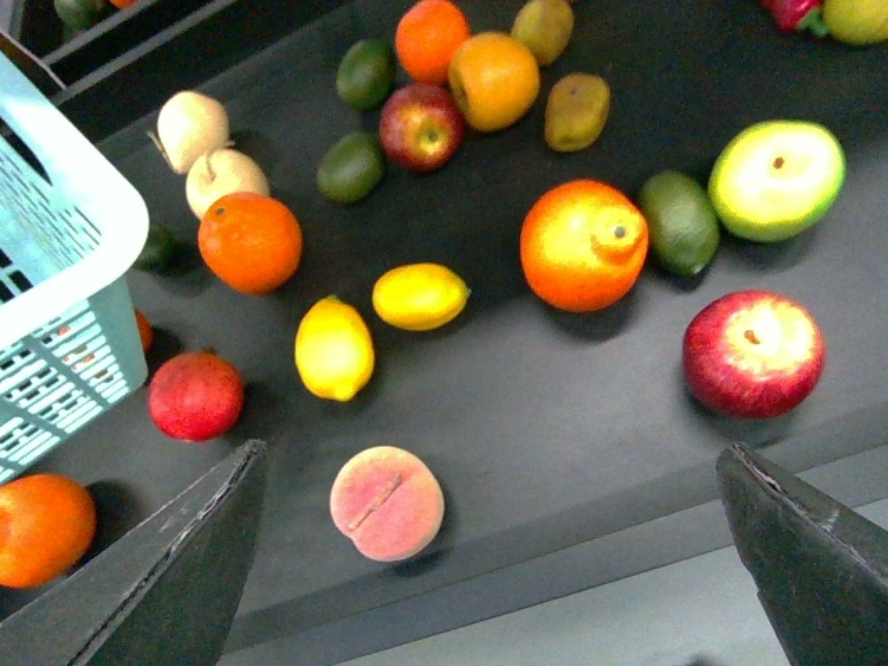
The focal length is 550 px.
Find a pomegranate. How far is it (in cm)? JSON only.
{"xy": [194, 397], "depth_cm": 45.4}
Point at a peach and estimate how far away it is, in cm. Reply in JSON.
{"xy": [387, 501], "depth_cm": 37.1}
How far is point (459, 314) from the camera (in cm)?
45.4
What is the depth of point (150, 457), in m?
0.52
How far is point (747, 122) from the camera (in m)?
0.42
